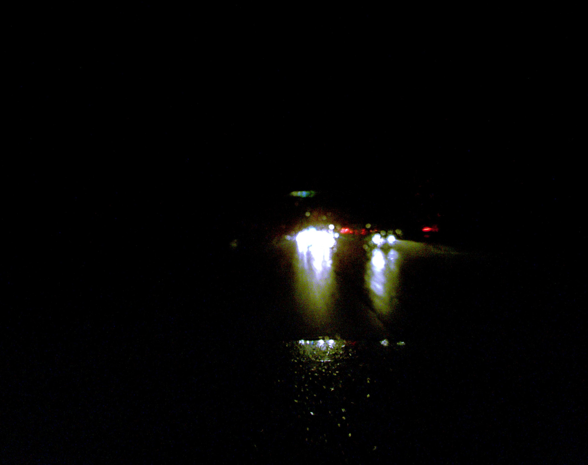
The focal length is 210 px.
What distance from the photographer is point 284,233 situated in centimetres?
5790

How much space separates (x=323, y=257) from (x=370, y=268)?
14.7 ft

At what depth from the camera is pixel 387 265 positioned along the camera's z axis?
9.62 m

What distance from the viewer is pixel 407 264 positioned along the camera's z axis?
376 inches

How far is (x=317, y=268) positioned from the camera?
9353mm

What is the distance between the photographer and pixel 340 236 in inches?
2260

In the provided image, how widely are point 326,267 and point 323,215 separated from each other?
7064mm

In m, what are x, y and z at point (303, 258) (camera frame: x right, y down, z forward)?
(0.51, 1.50, 12.93)

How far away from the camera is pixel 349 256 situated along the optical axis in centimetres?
1348

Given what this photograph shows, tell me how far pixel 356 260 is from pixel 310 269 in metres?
3.26

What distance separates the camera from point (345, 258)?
40.4ft

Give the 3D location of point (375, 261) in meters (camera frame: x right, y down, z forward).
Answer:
(4.24, 1.44, 10.94)

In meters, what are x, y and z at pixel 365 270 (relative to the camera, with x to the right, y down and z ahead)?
(2.90, 1.49, 8.52)

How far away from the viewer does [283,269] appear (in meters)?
9.35

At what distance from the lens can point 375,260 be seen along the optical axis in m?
11.2

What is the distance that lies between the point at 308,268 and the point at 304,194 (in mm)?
12180
